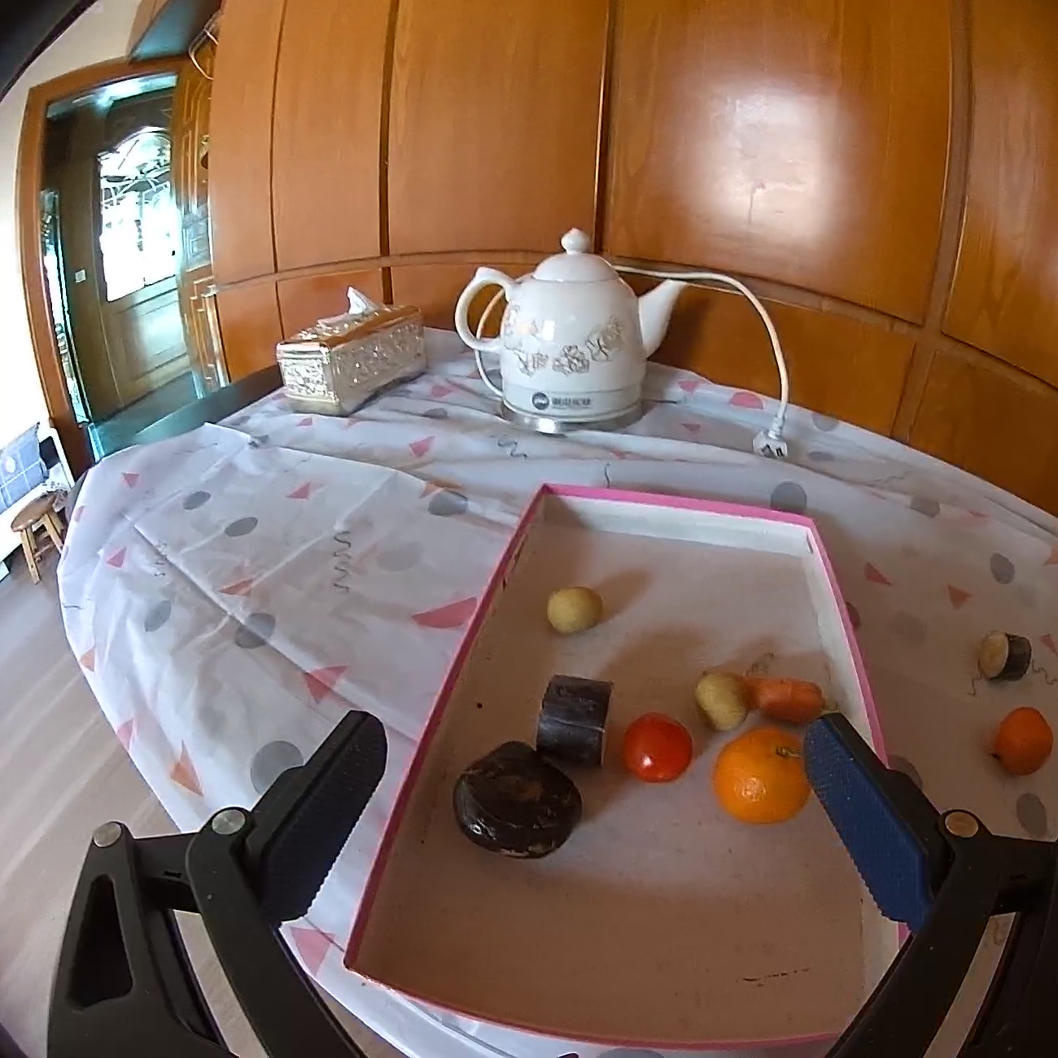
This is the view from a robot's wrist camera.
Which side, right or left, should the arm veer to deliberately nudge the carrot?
right

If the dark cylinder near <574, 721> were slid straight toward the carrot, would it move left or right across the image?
right

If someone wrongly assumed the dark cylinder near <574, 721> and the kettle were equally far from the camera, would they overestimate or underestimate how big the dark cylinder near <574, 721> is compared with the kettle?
overestimate

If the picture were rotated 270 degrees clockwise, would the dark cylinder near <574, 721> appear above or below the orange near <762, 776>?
below

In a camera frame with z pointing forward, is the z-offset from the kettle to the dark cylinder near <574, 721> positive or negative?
negative

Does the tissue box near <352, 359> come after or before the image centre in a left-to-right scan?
before

